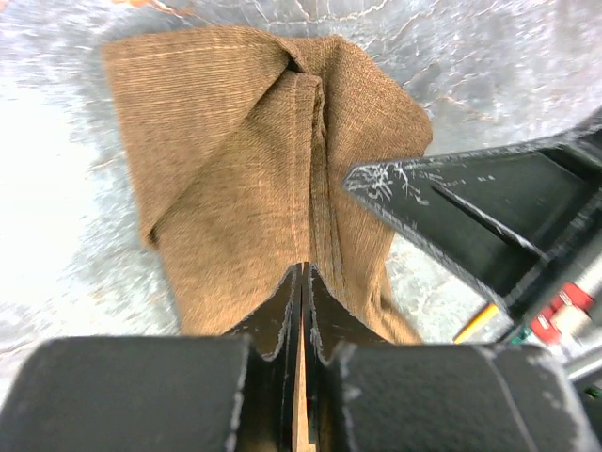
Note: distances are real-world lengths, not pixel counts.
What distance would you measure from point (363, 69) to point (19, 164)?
0.143 meters

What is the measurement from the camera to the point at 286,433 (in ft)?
0.228

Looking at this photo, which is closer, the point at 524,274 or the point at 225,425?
the point at 225,425

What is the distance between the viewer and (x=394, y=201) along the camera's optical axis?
15.4 centimetres

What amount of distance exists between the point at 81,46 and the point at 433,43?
0.168 metres

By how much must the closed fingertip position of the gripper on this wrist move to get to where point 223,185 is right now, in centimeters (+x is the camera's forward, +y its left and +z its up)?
(1.4, 3.5, 3.7)

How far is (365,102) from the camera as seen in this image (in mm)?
161

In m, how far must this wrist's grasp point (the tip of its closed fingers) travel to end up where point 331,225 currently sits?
0.043

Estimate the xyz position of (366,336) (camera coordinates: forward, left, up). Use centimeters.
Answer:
(8.2, -1.3, -2.4)

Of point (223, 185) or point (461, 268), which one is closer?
point (461, 268)

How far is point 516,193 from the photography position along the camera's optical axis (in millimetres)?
141

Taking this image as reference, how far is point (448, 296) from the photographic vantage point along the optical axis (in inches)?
10.31

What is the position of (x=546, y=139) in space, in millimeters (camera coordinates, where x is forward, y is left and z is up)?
(134, -88, 32)

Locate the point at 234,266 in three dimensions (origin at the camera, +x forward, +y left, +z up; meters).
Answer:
(0.174, 0.034, -0.018)

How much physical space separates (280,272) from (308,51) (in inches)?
4.04

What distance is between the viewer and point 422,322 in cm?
25.9

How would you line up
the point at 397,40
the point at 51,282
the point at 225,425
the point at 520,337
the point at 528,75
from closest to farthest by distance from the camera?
1. the point at 225,425
2. the point at 51,282
3. the point at 397,40
4. the point at 528,75
5. the point at 520,337

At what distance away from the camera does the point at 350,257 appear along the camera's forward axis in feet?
0.595

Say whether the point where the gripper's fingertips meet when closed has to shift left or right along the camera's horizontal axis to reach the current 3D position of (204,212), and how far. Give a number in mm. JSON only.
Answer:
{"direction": "left", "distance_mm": 43}

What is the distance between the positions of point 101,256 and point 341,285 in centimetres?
11.6

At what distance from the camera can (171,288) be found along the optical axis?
0.177 metres

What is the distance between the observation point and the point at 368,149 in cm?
16.5

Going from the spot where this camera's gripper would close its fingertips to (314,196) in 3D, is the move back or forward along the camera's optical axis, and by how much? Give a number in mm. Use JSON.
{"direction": "forward", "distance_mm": 30}

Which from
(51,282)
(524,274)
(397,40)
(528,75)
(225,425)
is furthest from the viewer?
(528,75)

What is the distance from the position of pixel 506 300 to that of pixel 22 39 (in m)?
0.196

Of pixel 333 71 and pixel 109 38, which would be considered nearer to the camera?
pixel 109 38
